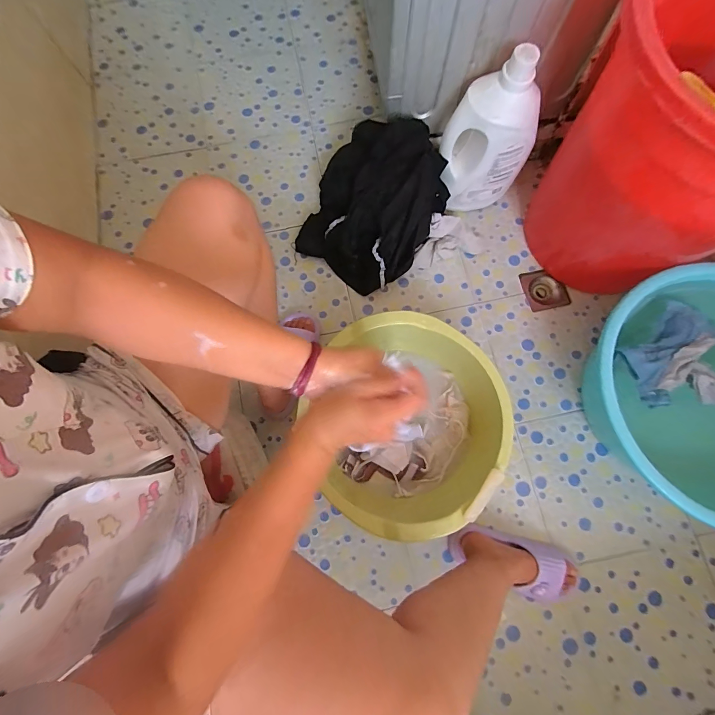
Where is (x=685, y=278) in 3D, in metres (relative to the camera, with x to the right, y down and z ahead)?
(0.611, -0.148, 0.637)

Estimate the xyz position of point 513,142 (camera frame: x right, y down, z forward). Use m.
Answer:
(0.316, -0.435, 0.690)

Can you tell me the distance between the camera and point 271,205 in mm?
915

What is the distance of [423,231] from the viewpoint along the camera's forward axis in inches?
31.72

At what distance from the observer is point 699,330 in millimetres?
630

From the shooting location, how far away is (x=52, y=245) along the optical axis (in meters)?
0.259

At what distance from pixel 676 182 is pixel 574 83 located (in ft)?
1.316

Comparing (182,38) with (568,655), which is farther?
(182,38)

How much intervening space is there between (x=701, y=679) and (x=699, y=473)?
391mm

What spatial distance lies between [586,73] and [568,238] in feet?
1.052

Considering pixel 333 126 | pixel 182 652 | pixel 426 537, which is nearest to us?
pixel 182 652

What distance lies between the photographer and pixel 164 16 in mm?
1072

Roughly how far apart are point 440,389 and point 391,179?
46.1 centimetres

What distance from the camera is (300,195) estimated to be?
91.1 centimetres

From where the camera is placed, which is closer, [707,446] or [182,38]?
[707,446]

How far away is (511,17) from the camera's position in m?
0.597

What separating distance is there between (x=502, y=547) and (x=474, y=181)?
30.62 inches

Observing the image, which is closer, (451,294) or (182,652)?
(182,652)

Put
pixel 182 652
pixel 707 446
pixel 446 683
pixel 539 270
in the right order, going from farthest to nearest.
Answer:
pixel 539 270 > pixel 707 446 > pixel 446 683 > pixel 182 652

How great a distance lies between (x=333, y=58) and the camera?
1012 millimetres

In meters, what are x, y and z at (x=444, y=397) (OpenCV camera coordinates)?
(0.185, 0.086, 0.730)

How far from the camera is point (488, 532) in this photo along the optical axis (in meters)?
0.711

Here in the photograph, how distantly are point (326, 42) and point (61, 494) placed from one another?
4.323 feet
